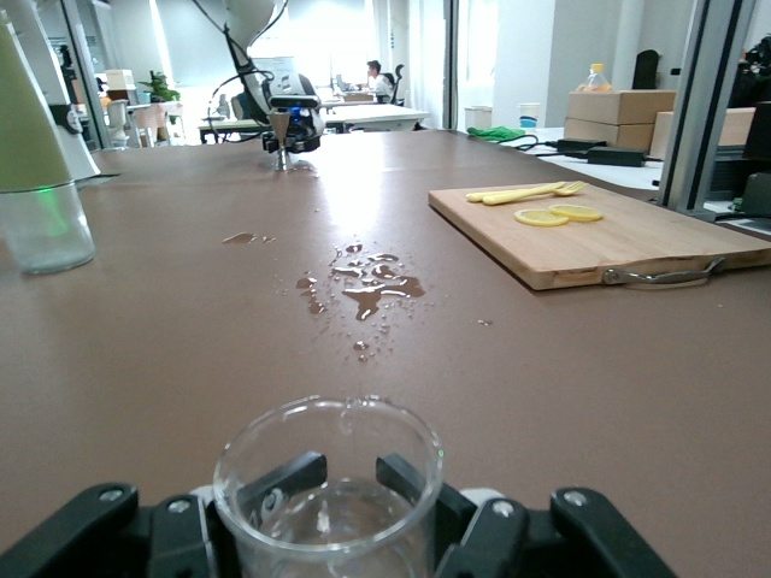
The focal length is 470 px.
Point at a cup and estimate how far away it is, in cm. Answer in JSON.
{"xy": [311, 506], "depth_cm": 14.2}
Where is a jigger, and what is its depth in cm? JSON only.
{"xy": [280, 119], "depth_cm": 96.7}
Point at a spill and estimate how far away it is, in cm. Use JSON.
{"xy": [245, 237], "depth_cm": 55.8}
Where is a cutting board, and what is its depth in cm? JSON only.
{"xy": [641, 237], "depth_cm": 44.7}
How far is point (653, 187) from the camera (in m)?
0.743
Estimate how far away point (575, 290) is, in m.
0.383
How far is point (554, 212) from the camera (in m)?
0.520
